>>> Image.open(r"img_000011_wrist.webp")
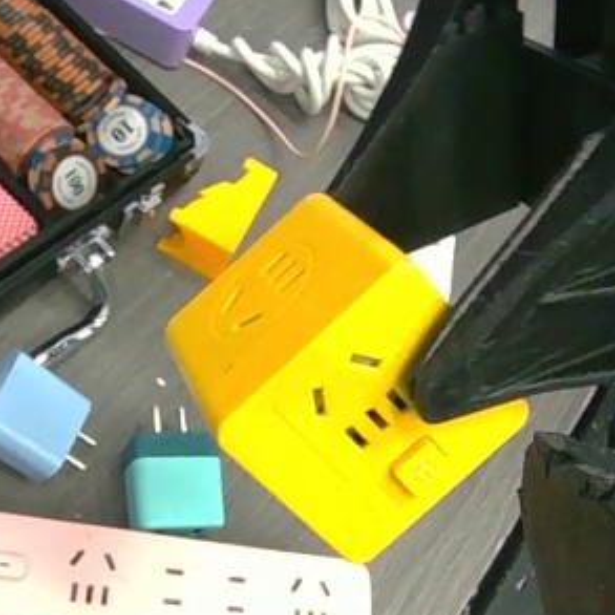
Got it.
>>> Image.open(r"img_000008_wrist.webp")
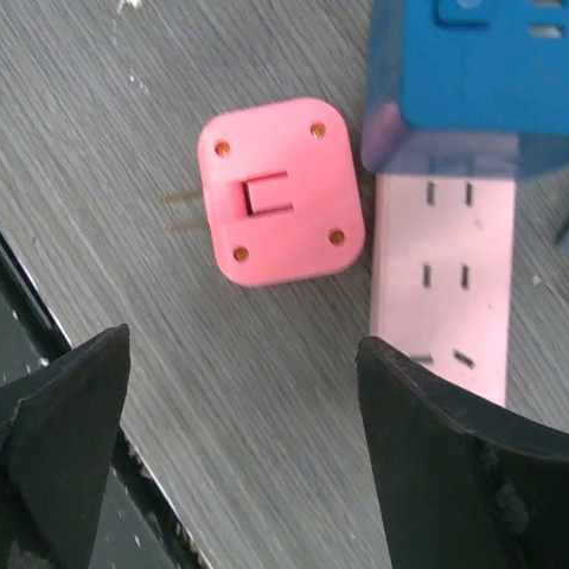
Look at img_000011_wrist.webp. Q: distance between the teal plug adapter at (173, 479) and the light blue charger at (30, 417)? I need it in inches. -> 3
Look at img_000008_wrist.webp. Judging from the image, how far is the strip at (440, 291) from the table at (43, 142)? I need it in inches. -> 7
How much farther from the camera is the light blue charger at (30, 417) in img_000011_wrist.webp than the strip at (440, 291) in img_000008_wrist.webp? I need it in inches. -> 9
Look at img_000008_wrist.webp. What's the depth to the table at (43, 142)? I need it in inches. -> 8
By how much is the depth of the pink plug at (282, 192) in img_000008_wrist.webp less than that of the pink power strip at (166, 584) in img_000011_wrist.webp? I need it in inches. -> 8
